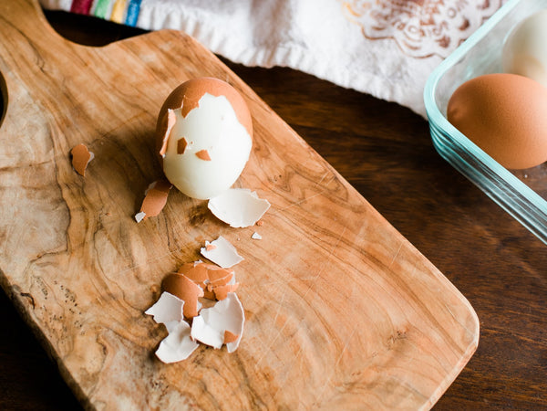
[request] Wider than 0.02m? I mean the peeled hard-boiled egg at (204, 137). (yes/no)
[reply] yes
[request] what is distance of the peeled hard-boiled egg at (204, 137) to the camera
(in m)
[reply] 0.332m
